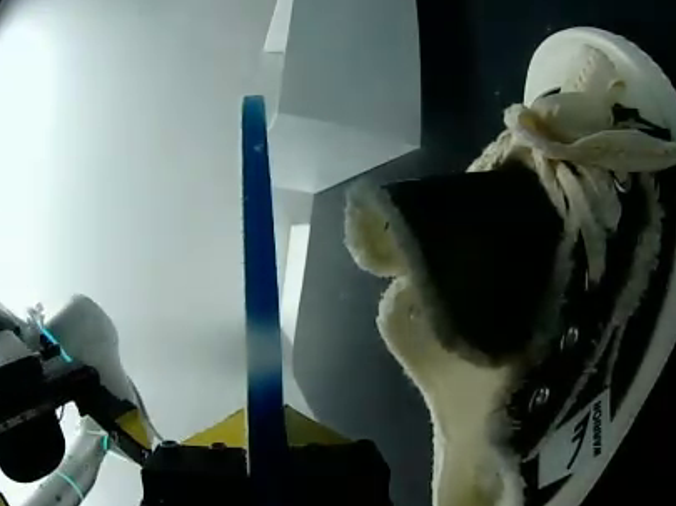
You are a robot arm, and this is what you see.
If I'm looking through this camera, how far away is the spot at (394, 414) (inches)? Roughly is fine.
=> About 12 inches.
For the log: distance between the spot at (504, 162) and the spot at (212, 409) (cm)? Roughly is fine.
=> About 168 centimeters.
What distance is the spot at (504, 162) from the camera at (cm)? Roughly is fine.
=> About 11 centimeters.
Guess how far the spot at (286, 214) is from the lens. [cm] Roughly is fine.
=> About 154 centimeters.
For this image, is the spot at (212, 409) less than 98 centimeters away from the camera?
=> Nope.
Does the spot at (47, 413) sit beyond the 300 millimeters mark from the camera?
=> Nope.
